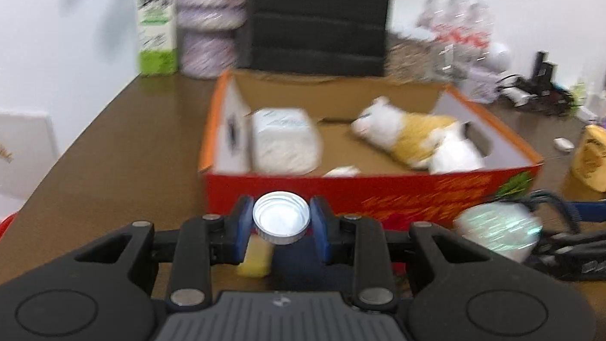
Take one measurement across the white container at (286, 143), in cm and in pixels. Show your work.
Real size ≈ 7.1 cm
Edges: (252, 142), (320, 141)
Size in pixels = √((320 − 252)² + (142 − 141)²) = 68 px
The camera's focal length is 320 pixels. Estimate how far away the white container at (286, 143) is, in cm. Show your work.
Depth = focal length × real size ÷ size in pixels = 320 × 7.1 ÷ 68 = 33.4 cm
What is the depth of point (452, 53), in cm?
61.5
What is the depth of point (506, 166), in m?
0.301
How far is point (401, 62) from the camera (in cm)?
60.7
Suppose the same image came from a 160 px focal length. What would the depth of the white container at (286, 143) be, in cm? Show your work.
Depth = focal length × real size ÷ size in pixels = 160 × 7.1 ÷ 68 = 16.7 cm
